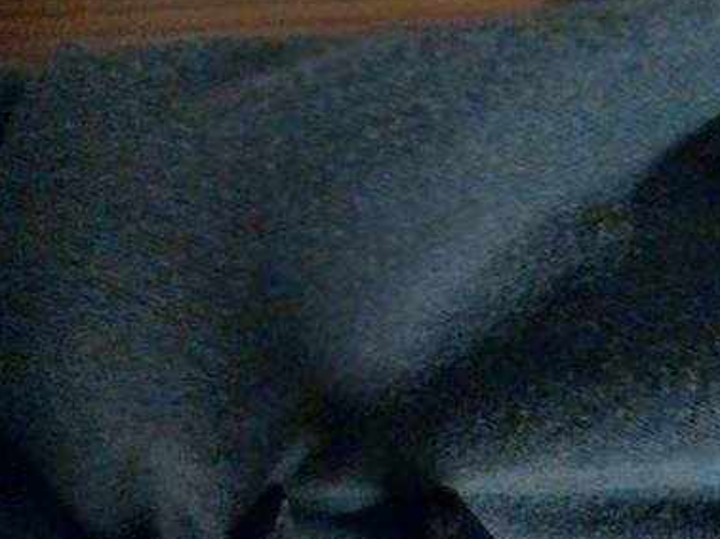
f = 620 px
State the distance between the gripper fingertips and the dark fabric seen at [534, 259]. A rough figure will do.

51 mm

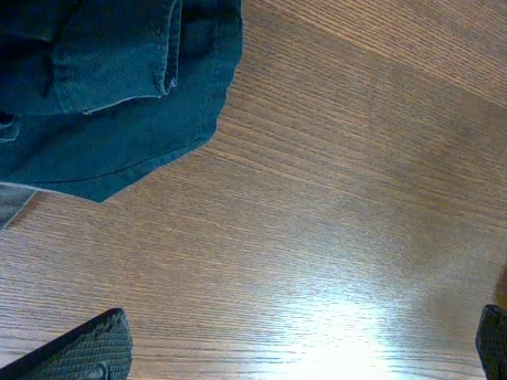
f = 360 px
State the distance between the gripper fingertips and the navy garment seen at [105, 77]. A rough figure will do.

104 mm

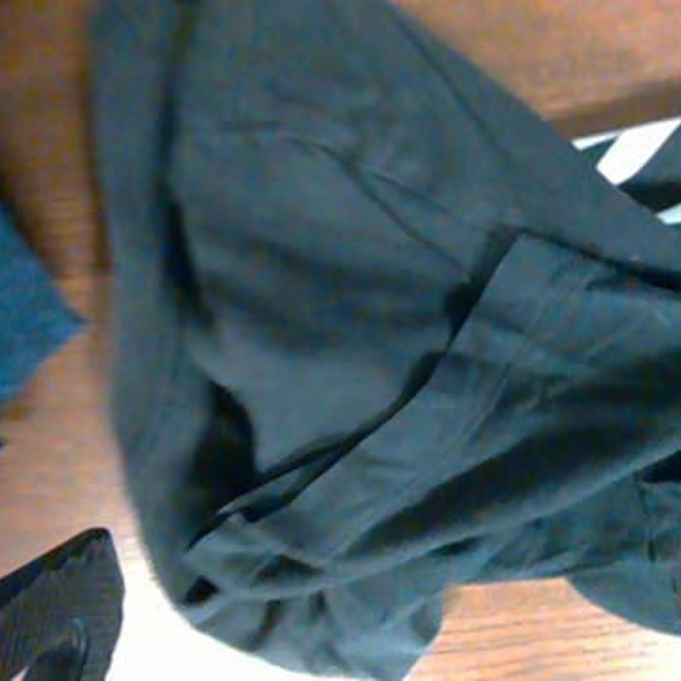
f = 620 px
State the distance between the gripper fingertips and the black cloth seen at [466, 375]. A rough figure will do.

108 mm

